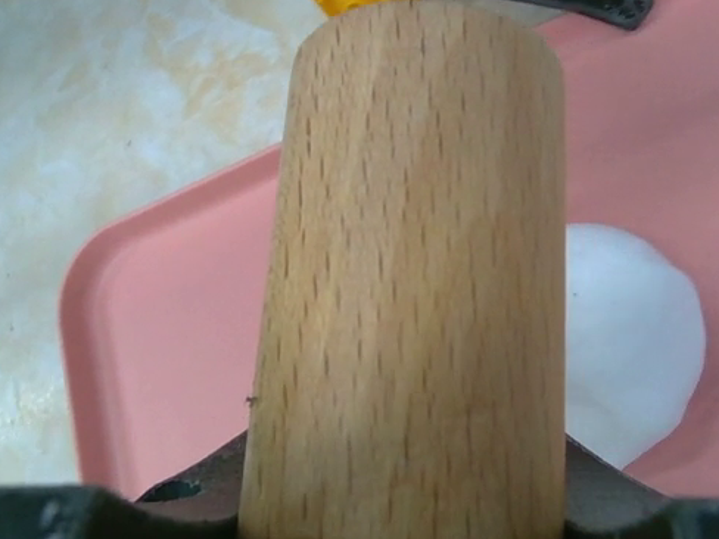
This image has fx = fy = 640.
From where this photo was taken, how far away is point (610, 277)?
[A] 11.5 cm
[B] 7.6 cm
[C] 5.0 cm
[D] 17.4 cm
[D]
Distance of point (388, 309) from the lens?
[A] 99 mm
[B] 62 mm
[B]
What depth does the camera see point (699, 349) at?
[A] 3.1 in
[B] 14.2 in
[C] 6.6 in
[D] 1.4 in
[C]
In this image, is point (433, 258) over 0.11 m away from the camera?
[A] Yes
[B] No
[B]
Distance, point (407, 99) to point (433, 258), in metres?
0.020 m.
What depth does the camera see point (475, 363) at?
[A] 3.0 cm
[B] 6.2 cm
[B]
